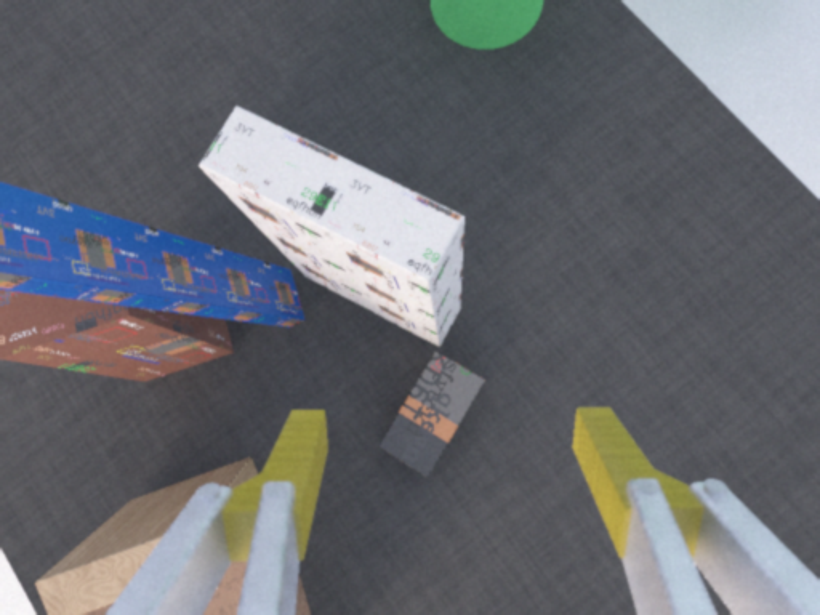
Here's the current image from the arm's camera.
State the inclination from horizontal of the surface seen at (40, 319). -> Roughly 0°.
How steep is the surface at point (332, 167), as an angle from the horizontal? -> Roughly 0°.
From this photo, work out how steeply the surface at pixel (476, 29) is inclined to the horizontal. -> Roughly 90°.
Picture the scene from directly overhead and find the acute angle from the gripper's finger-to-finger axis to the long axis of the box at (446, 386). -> Roughly 58°.
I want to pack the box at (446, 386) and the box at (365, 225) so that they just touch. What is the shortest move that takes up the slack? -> Roughly 0.006 m.
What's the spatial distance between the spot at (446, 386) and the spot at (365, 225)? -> Roughly 0.180 m.
